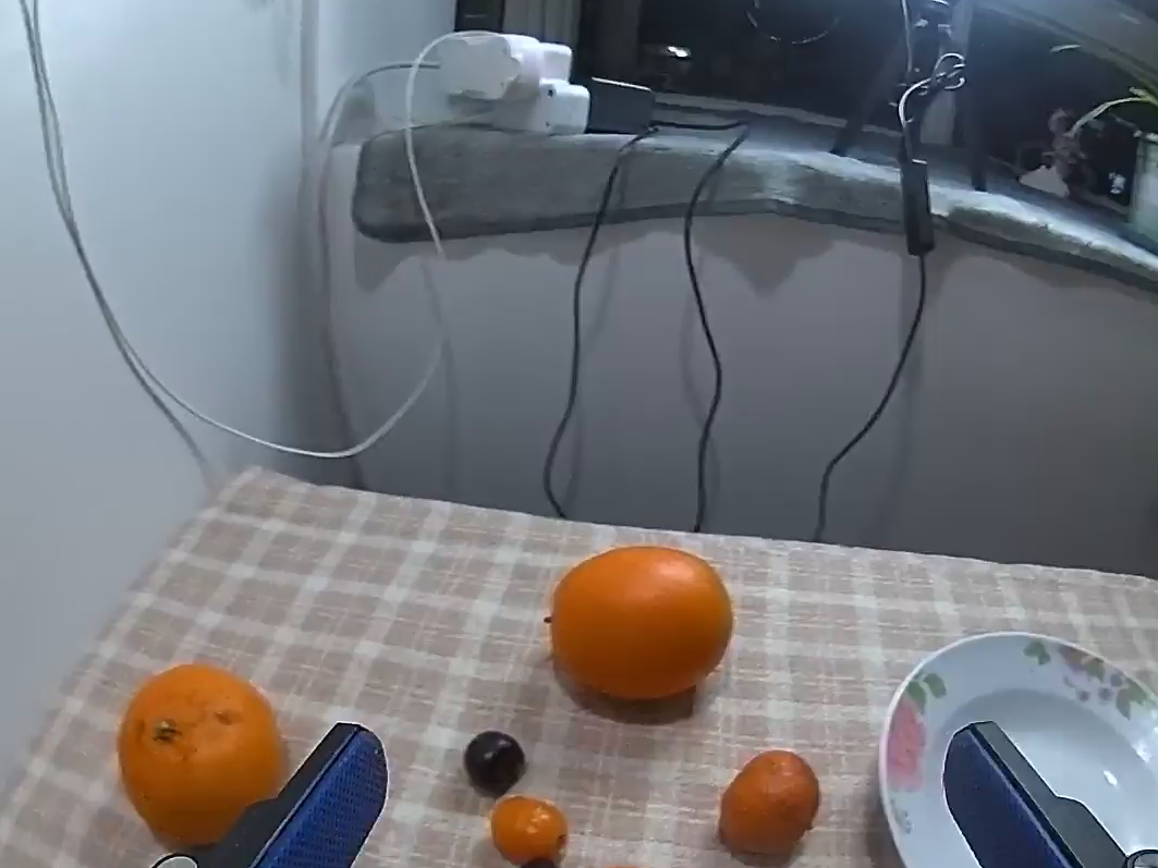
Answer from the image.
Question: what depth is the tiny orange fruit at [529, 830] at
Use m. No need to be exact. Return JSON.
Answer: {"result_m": 0.22}

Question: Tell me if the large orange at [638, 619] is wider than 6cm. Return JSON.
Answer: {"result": true}

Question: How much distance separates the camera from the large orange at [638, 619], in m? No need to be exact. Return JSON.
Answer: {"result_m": 0.26}

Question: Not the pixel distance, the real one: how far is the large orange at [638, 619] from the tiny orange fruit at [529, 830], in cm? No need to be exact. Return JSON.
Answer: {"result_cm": 9}

